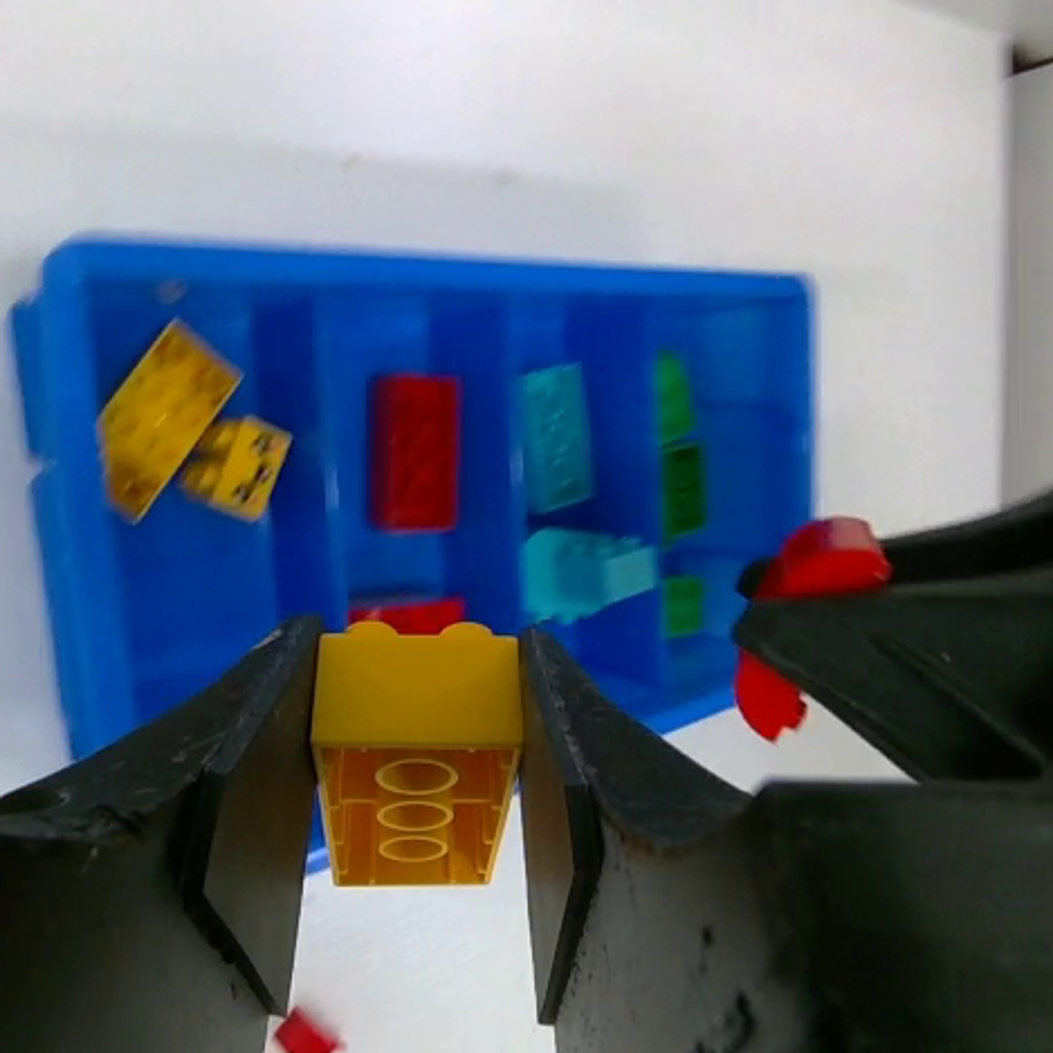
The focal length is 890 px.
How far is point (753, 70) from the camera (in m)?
0.513
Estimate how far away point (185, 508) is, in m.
0.334
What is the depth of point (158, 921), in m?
0.064
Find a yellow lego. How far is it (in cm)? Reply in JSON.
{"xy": [414, 712], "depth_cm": 13.2}
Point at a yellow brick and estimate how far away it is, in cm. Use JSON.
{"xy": [234, 481], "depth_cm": 31.1}
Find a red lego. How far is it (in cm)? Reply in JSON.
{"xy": [414, 405], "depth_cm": 36.2}
